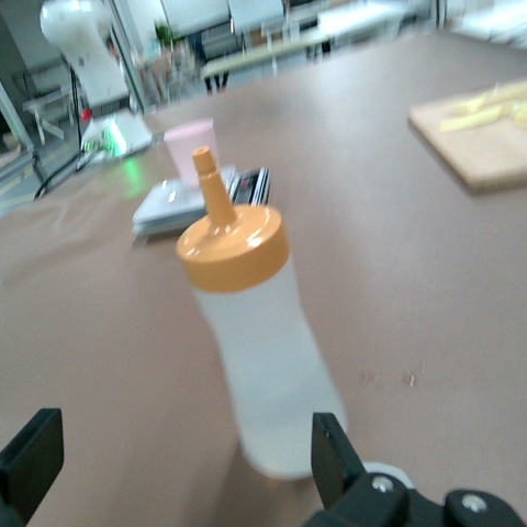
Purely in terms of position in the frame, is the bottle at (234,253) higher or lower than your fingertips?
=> higher
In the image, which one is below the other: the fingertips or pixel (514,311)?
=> the fingertips
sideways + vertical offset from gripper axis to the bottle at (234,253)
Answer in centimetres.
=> right: 1.8; up: 6.2
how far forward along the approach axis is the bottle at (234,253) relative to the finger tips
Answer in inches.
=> 1.1
